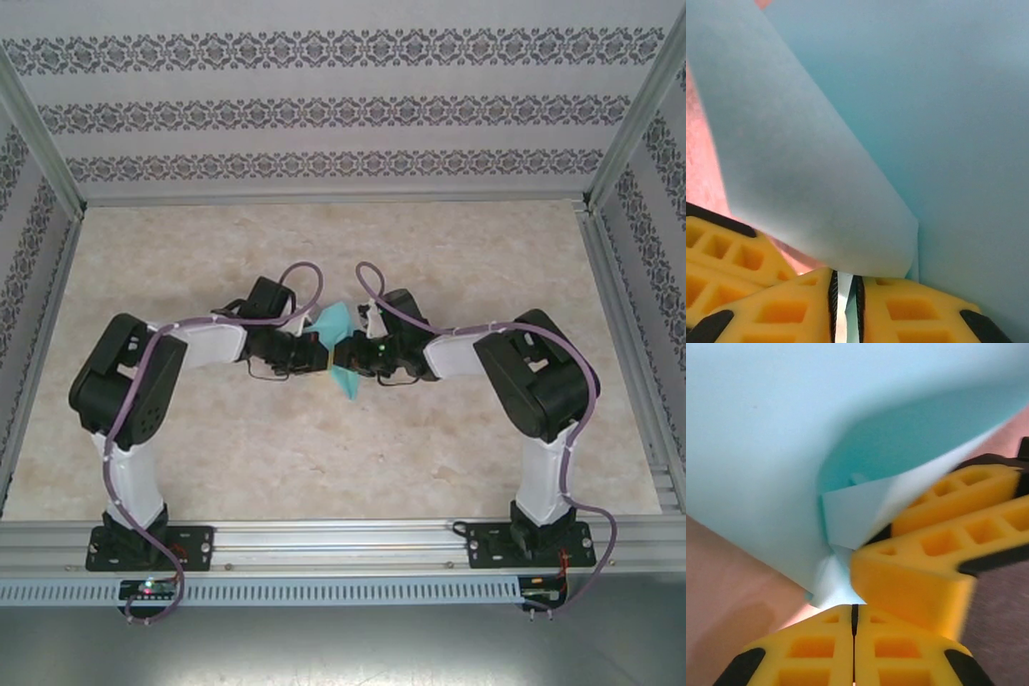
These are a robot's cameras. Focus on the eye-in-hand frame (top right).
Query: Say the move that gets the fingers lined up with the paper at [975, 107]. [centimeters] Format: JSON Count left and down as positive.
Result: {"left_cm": -3.1, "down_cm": -5.8}
